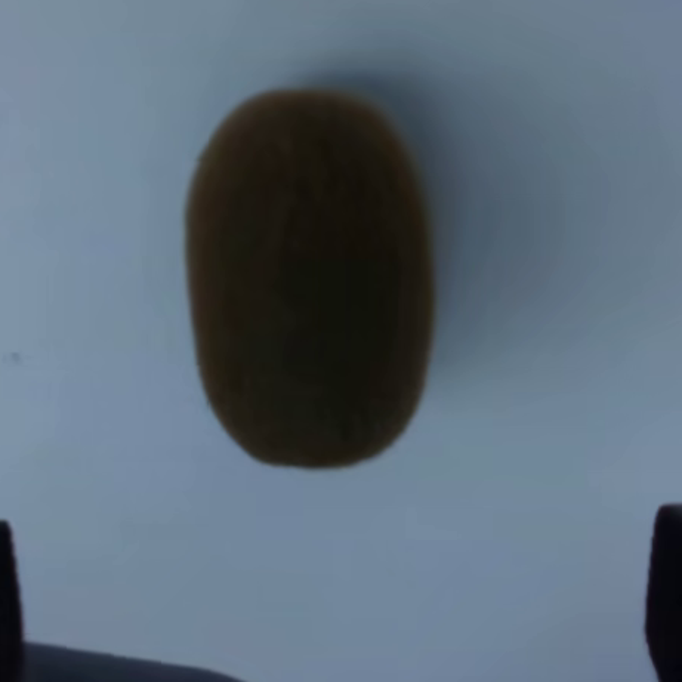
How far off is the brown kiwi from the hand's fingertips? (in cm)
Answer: 7.3 cm
